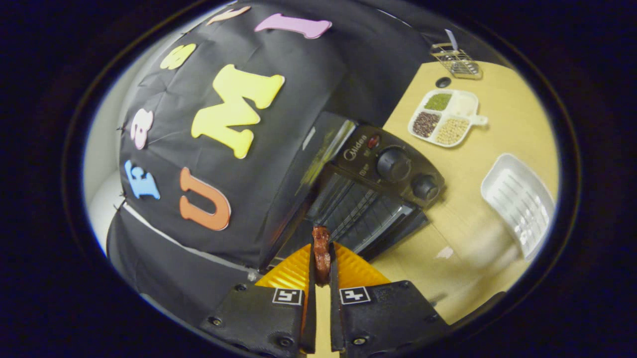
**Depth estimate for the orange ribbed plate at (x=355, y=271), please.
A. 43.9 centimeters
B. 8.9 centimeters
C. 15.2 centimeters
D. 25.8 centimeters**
B

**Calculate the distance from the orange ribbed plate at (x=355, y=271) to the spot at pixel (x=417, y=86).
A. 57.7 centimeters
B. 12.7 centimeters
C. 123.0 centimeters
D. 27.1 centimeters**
A

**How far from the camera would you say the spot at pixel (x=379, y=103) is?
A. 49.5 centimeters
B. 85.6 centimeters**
A

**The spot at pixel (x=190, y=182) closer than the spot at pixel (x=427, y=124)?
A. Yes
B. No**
B

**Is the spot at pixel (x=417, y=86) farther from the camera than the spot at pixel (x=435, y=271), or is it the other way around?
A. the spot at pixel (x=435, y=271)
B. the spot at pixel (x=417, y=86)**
B

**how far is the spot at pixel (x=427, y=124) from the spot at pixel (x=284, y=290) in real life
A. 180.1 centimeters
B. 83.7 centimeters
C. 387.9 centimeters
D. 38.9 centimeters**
D

